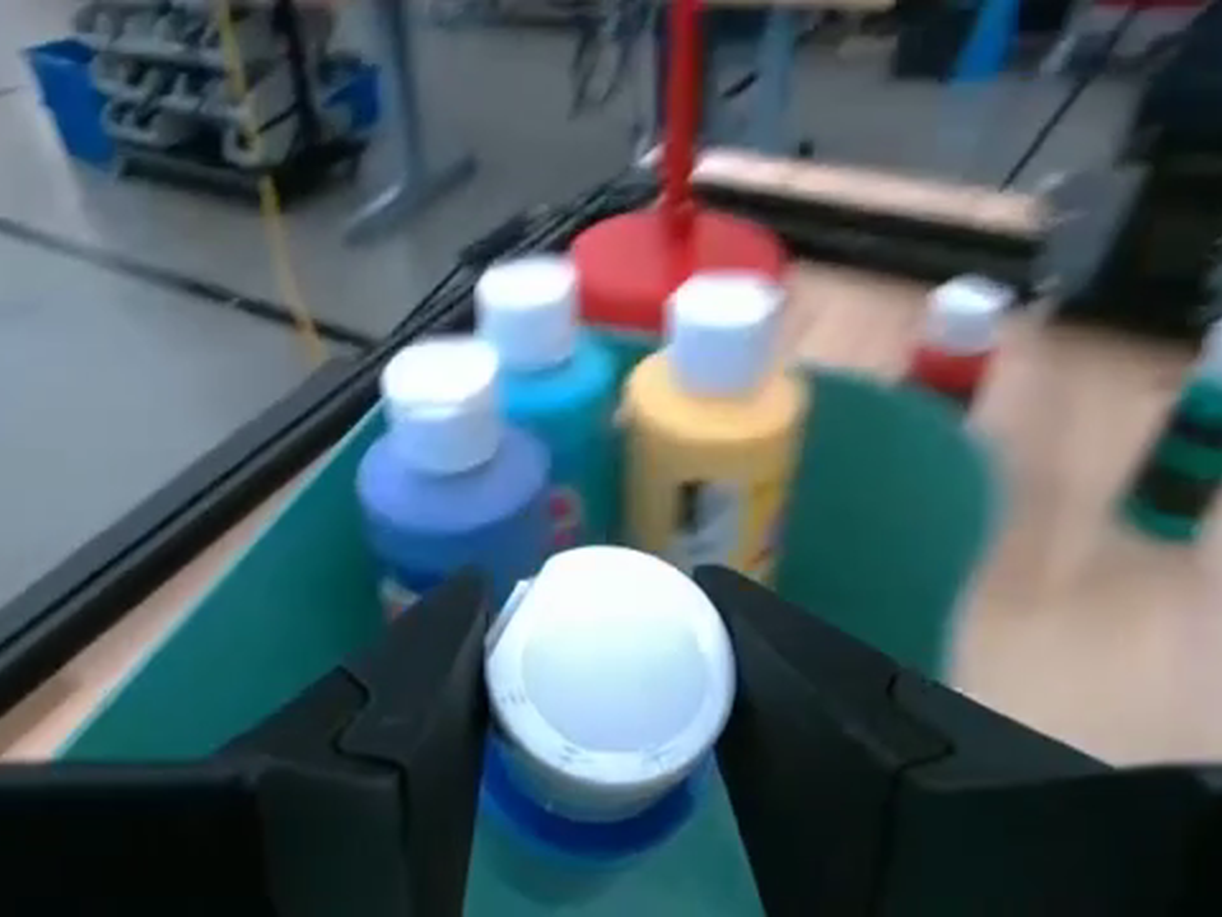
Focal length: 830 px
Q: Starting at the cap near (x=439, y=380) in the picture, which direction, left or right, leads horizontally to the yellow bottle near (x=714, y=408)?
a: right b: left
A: a
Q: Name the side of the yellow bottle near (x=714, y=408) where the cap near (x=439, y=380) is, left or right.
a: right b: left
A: b
